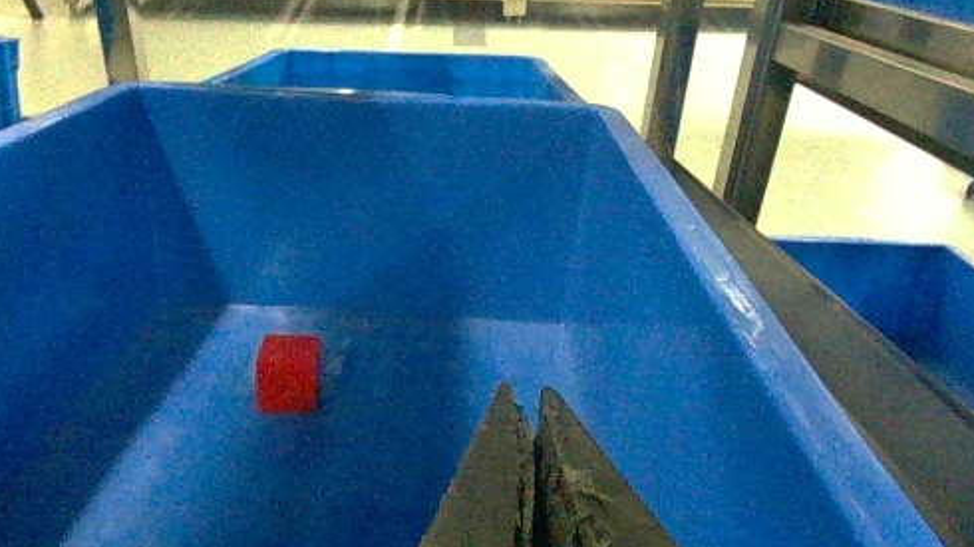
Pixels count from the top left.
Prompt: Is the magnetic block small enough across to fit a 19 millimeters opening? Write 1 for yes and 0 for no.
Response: 0

